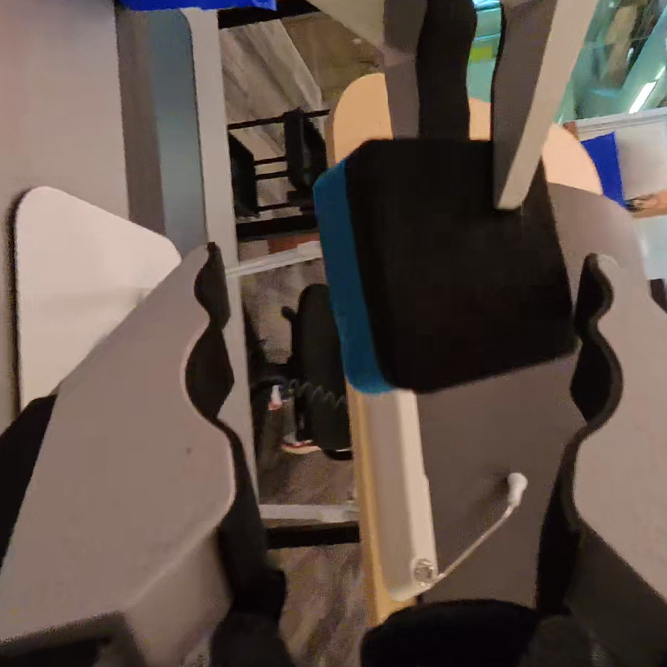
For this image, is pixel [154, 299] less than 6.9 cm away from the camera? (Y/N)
N

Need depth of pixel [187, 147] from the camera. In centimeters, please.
I'd estimate 51.0 cm.

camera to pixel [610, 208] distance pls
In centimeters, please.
Depth: 44.0 cm.

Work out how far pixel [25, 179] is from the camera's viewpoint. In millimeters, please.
Around 322 mm.

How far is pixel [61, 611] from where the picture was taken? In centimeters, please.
6.6 cm, roughly.

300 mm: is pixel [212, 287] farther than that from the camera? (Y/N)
N

